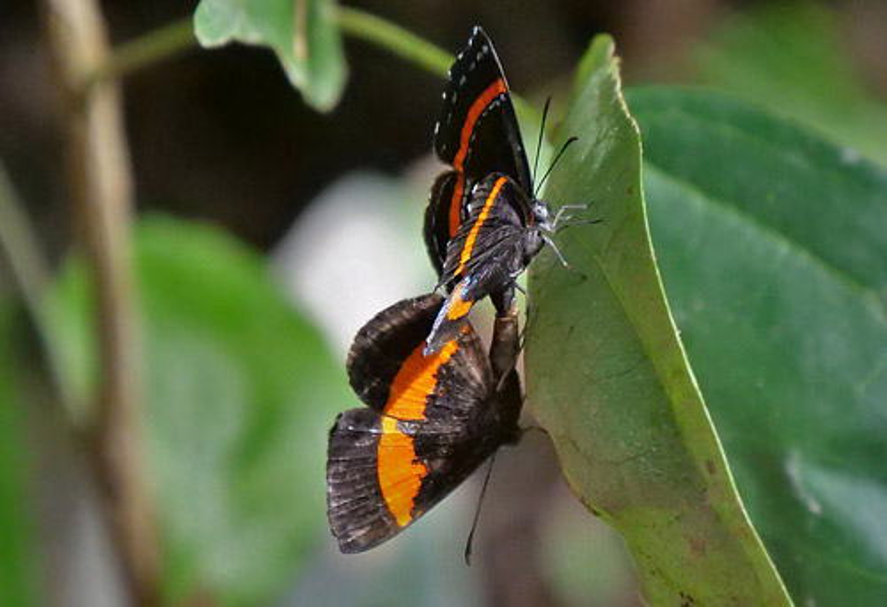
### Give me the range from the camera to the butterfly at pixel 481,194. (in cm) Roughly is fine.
Around 14cm.

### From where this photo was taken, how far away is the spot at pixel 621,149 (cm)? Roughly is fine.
The camera is 12cm from the spot at pixel 621,149.

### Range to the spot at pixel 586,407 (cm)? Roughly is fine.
It's about 12cm away.

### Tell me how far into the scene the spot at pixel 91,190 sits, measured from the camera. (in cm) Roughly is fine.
Depth: 17cm.

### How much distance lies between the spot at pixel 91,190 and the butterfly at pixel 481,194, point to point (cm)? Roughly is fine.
They're about 5cm apart.

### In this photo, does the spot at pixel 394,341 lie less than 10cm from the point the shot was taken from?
No.

